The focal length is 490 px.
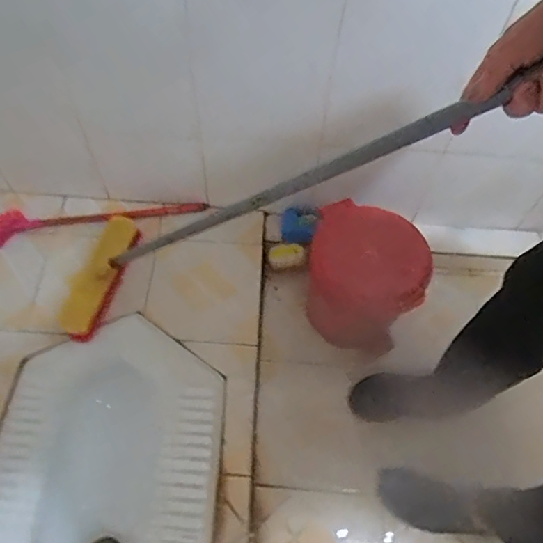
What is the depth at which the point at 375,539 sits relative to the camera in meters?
0.995

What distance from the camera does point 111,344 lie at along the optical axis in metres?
1.056

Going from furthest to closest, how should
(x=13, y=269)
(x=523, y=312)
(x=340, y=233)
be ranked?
(x=13, y=269)
(x=340, y=233)
(x=523, y=312)

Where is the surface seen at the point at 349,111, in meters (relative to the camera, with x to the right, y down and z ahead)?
(0.163, -0.338, 1.035)

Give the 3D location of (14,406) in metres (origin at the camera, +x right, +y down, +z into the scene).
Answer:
(-0.527, 0.276, 0.999)

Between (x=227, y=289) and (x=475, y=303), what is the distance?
21.95 inches

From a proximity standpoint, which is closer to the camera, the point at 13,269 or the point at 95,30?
the point at 95,30

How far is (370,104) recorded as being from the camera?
103.2 centimetres

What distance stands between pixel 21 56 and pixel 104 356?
621mm

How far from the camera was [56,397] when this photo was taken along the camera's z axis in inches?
39.75

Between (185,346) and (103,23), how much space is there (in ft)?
2.126

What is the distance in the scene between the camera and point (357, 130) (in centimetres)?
107.3

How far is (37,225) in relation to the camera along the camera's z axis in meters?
1.180

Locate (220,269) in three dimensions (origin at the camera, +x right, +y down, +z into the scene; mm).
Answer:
(-116, -7, 1108)

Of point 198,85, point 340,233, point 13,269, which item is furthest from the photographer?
point 13,269

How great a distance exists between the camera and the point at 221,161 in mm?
1087

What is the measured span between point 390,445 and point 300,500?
220 millimetres

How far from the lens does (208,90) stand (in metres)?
0.920

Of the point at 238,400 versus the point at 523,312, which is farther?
the point at 238,400

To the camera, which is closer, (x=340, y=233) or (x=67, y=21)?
(x=67, y=21)

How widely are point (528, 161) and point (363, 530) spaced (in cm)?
78.9

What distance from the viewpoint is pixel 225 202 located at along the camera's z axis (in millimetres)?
1178

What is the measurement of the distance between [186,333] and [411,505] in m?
0.562
